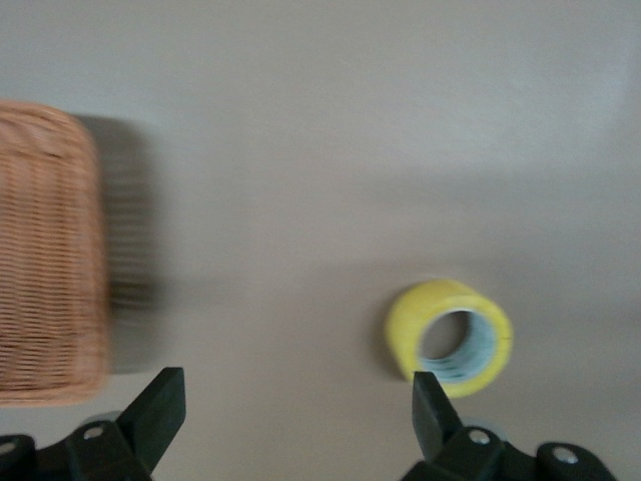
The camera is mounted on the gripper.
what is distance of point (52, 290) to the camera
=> 14.1 in
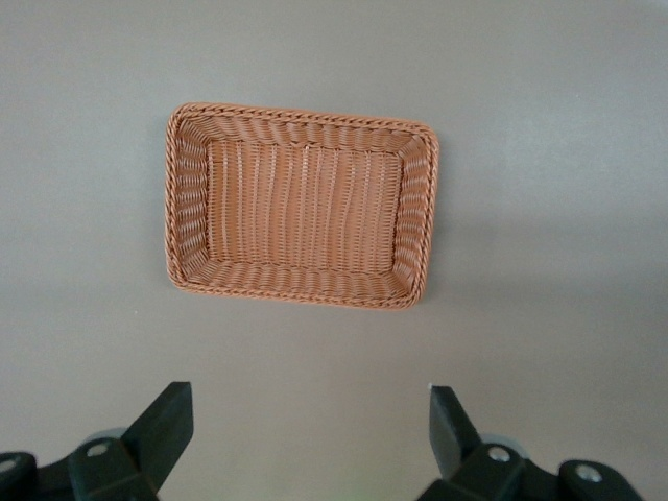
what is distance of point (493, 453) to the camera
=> 4.1 in
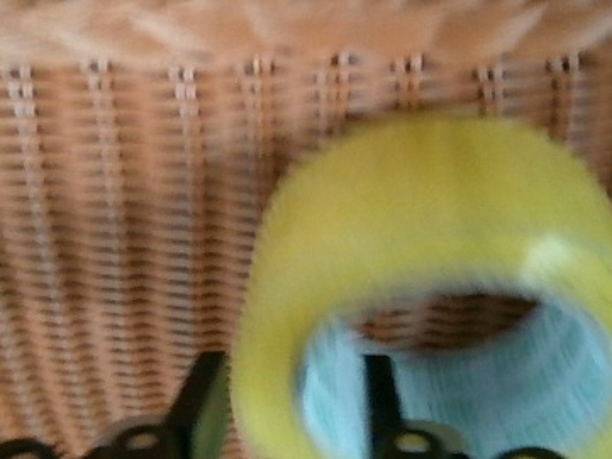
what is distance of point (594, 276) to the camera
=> 5.5 in
